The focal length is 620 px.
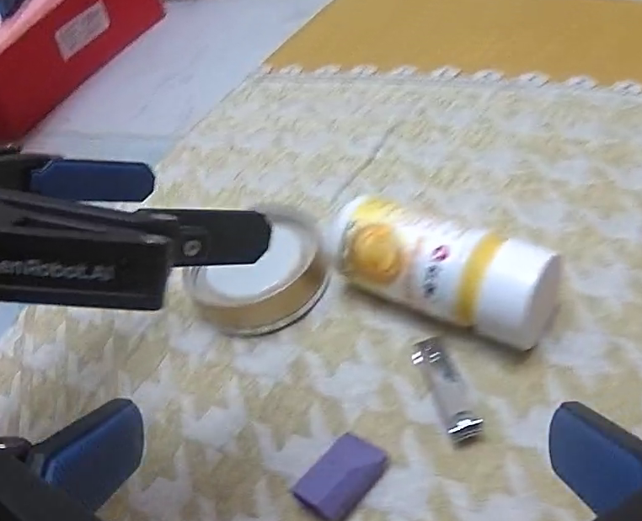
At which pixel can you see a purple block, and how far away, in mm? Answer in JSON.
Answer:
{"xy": [339, 480], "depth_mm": 235}

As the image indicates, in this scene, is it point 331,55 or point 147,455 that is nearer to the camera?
point 147,455

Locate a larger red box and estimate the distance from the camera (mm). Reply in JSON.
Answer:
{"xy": [60, 49], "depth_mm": 632}

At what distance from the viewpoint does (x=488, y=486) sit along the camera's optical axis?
0.231m

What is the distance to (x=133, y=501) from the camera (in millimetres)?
266

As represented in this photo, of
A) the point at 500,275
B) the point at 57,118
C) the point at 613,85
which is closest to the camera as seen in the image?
the point at 500,275

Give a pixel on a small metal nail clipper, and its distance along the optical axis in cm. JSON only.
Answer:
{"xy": [447, 394], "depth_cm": 26.2}

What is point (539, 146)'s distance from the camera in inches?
14.82

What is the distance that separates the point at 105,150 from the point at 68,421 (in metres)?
0.295

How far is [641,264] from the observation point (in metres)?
0.289

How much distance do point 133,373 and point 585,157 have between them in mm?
291

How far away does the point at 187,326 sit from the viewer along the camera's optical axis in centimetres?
34.1

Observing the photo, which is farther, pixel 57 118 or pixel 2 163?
pixel 57 118

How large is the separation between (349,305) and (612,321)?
0.131 meters

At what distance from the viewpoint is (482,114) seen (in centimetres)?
41.4

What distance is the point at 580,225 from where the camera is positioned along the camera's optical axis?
1.044ft

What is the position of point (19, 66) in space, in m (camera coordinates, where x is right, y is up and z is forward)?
(-0.320, 0.204, 0.589)

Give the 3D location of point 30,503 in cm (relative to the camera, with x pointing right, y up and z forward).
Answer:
(-3.7, -3.1, 7.0)

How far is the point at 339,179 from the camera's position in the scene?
1.314ft

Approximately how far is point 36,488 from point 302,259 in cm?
25.3
